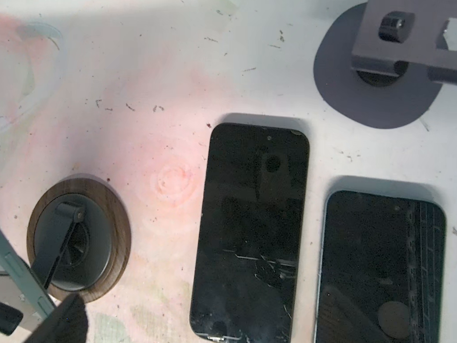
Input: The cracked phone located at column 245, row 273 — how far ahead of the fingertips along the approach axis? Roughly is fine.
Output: 9 cm ahead.
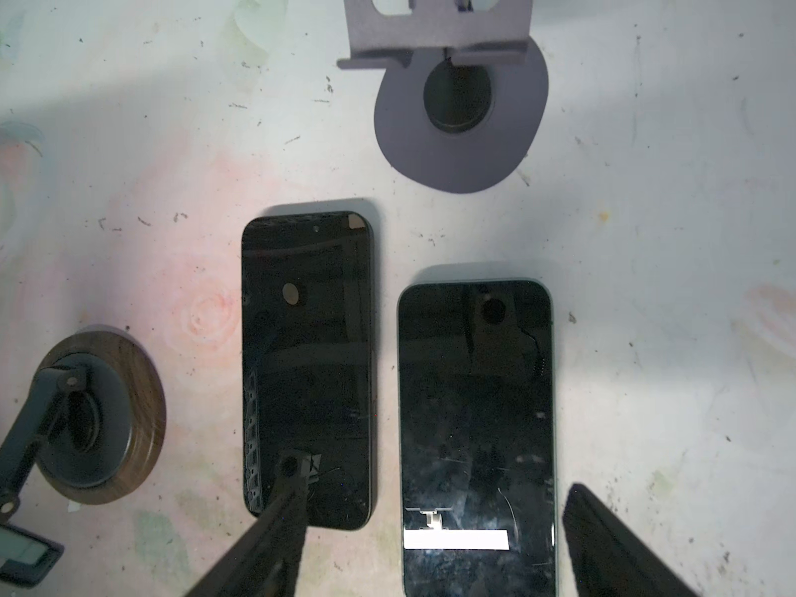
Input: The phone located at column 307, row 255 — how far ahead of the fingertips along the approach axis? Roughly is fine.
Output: 10 cm ahead.
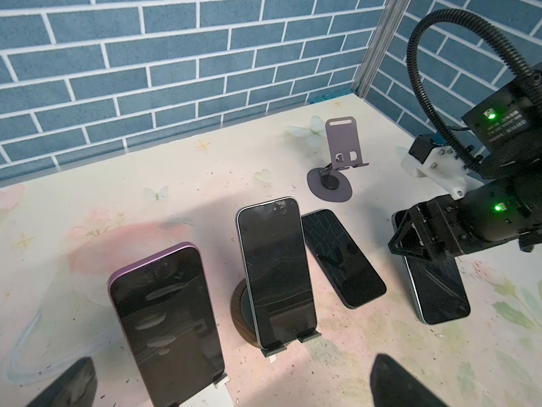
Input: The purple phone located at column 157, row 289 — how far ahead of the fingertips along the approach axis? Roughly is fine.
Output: 10 cm ahead.
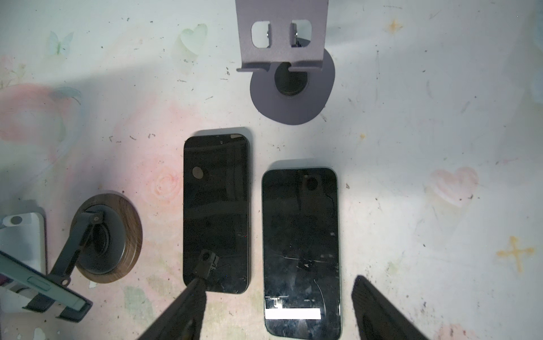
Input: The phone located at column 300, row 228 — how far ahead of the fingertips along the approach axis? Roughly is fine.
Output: 8 cm ahead.
